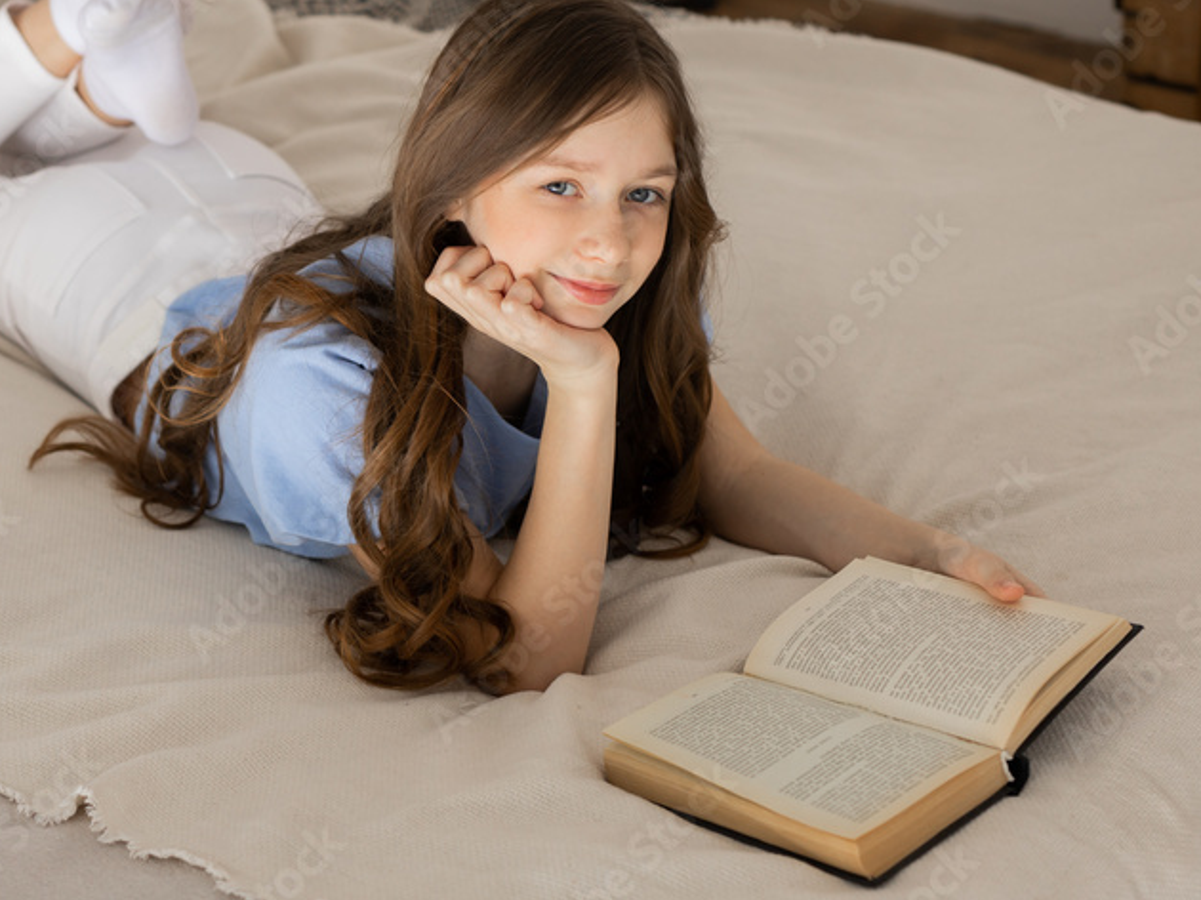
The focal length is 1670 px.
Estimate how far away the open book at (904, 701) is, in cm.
95.9
